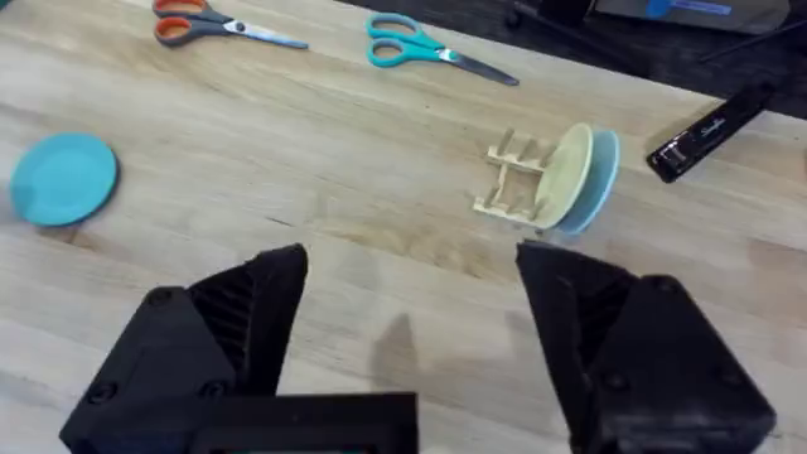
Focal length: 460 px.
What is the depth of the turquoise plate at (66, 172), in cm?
51.7
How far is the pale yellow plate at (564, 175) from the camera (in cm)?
48.8
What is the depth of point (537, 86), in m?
0.59
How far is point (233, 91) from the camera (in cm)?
57.4
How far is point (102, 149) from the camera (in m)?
0.54
